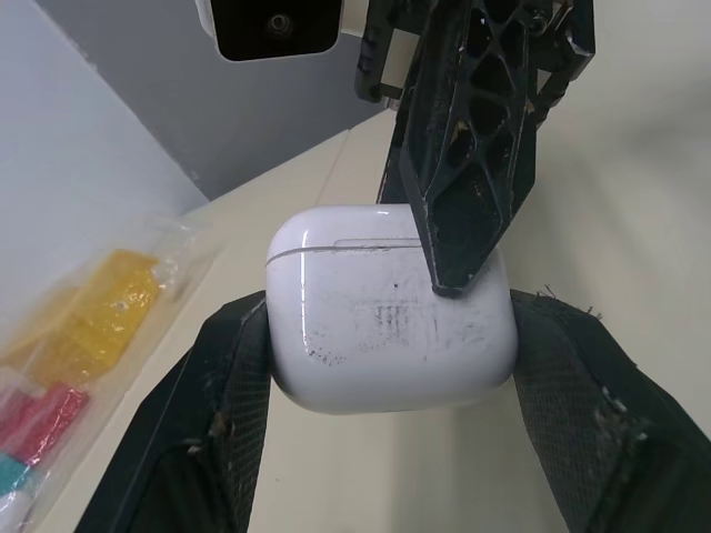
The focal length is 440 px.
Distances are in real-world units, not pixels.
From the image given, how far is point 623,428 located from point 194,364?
2.50 inches

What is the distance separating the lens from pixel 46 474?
1.185 feet

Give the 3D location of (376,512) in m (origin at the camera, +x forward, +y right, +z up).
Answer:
(0.185, 0.007, -0.105)

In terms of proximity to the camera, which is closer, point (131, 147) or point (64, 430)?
point (64, 430)

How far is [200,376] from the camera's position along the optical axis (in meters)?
0.066

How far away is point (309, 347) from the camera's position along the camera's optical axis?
0.082 m

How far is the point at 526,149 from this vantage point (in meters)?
0.092

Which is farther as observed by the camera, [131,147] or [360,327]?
[131,147]

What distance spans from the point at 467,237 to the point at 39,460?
444mm

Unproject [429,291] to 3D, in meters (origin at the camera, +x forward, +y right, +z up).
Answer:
(0.086, 0.014, -0.005)

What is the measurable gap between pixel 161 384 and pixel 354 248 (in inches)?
1.68

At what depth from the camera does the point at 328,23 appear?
136mm

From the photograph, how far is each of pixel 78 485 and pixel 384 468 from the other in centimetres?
28.1

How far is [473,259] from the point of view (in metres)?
0.085

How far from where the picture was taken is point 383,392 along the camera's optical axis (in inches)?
3.26

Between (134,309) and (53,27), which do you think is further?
(53,27)

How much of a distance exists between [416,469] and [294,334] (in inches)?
5.34

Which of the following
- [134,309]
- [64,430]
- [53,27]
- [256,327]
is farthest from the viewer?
[53,27]

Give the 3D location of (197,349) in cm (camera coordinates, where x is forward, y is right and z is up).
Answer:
(7.3, -2.7, -1.4)

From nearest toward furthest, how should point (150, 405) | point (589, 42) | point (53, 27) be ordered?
point (150, 405) < point (589, 42) < point (53, 27)

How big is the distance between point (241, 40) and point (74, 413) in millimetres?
417

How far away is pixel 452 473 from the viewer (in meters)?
0.180

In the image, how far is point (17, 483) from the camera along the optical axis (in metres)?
0.350
